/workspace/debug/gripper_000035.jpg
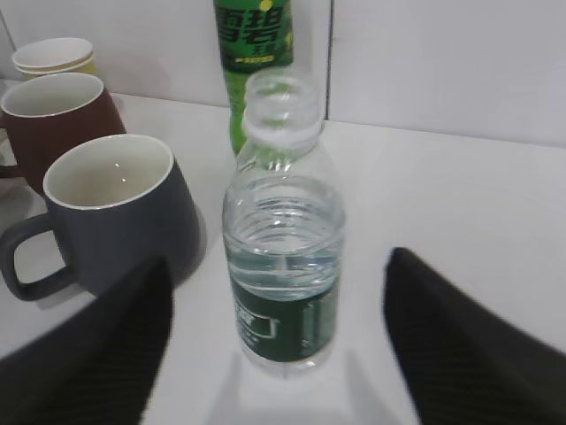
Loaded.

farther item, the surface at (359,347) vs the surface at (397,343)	The surface at (359,347).
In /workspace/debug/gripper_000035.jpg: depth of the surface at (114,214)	0.225 m.
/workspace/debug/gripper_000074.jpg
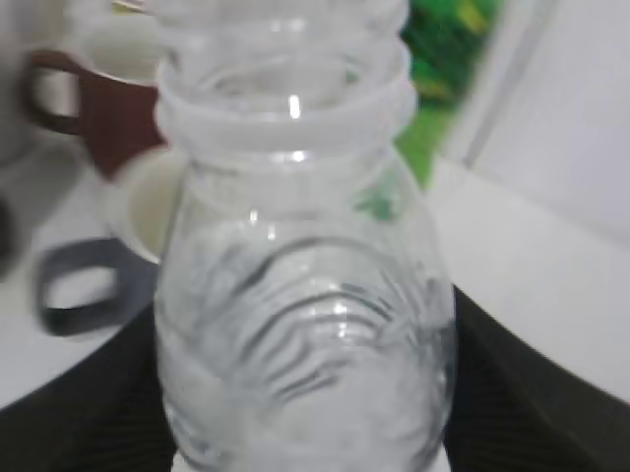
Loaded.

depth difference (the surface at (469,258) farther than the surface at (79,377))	0.241 m.
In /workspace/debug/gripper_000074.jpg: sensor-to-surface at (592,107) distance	0.328 m.
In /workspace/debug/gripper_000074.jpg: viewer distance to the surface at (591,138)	0.337 m.
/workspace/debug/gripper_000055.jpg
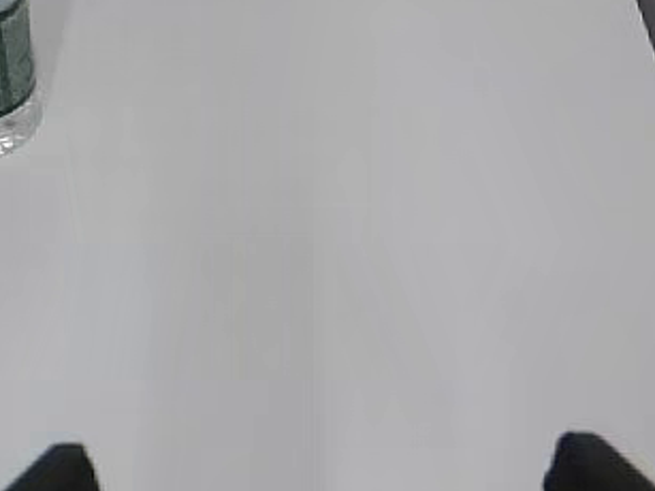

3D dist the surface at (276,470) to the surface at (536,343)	0.124 m.
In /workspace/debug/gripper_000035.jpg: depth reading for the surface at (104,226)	0.227 m.
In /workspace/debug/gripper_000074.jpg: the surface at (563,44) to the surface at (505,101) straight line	0.053 m.
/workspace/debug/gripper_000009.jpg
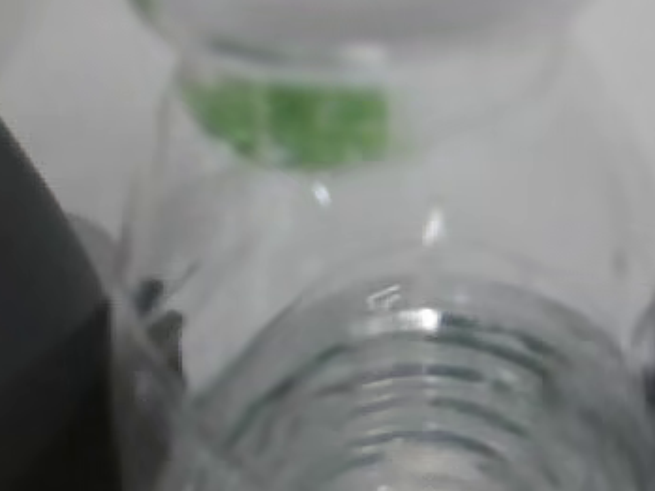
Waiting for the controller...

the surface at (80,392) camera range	0.094 m.
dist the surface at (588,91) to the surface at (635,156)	0.033 m.
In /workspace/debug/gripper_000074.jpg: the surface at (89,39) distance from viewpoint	0.276 m.
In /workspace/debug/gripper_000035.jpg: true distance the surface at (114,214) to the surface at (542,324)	0.244 m.
